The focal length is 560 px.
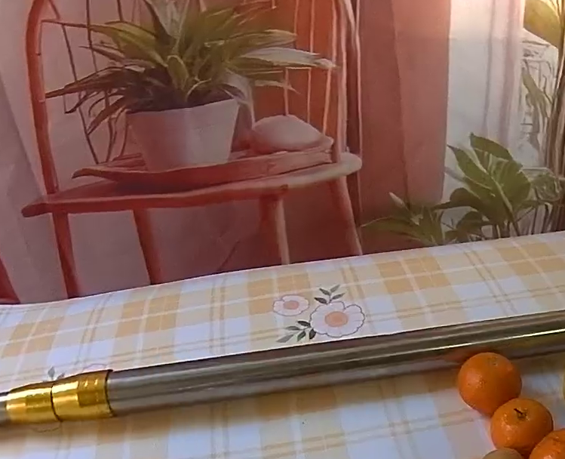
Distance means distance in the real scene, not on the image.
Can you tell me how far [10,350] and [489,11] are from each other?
0.621m

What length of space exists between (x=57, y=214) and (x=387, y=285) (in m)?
0.532

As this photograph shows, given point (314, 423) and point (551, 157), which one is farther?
point (551, 157)

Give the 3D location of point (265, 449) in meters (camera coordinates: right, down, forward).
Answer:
(-0.012, 0.122, 0.301)

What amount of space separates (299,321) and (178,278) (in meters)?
0.449

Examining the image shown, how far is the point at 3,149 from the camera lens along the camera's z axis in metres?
0.708

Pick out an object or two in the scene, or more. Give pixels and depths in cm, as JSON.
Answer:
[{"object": "checked tablecloth", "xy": [222, 439], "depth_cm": 31.1}]

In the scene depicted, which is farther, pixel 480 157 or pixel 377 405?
pixel 480 157

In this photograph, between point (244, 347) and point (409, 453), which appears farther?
point (244, 347)

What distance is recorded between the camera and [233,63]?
663 mm

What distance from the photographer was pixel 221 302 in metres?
0.434

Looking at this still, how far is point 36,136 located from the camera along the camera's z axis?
705 mm

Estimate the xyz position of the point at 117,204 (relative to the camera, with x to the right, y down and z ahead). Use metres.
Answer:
(-0.229, -0.041, 0.760)

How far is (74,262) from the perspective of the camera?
0.803 metres

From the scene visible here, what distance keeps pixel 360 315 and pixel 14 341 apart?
0.286 metres

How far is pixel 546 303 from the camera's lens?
38.2 cm

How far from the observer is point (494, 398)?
0.287 metres

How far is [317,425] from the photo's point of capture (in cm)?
31.1
